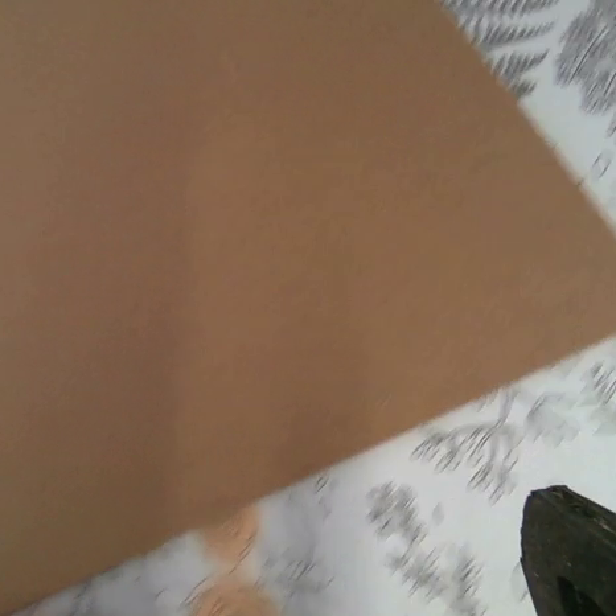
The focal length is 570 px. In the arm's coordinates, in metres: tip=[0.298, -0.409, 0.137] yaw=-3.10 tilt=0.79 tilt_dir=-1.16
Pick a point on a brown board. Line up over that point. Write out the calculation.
Brown board: pixel (259, 238)
Where the gripper would land: (374, 502)
Error right in the picture: about -0.040 m
Error up in the picture: about 0.109 m
Picture right, in the arm's axes = (cos(yaw), sin(yaw)) = (cos(-3.10), sin(-3.10)) = (-0.999, -0.042)
Picture up, in the arm's axes = (-sin(yaw), cos(yaw)) = (0.042, -0.999)
Move = error right * picture right + error up * picture up = -0.040 * (-0.999, -0.042) + 0.109 * (0.042, -0.999) = (0.045, -0.107) m
Goal = tip + move = (0.298, -0.409) + (0.045, -0.107) = (0.343, -0.516) m
Length of the move = sqrt(0.045^2 + (-0.107)^2) = 0.116 m
Lined up to begin with (within 0.02 m)? 0.116 >= 0.02, so no
